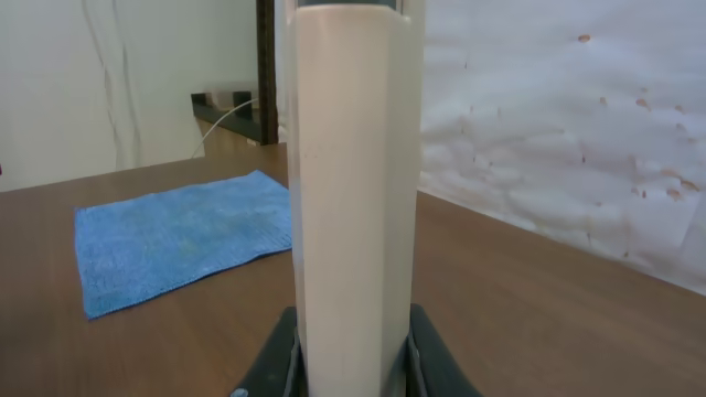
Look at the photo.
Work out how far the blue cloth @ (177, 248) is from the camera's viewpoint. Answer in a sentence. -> The camera depth at the blue cloth @ (177, 248) is 45.0 cm.
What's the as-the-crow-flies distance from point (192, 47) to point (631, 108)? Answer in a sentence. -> Point (192, 47) and point (631, 108) sit about 168.9 cm from each other.
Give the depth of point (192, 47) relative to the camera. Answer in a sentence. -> The camera is separated from point (192, 47) by 160.6 cm.
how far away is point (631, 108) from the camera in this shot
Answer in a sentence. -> The range from the camera to point (631, 108) is 38.7 cm.
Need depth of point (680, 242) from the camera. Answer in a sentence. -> In this image, the depth of point (680, 242) is roughly 37.7 cm.
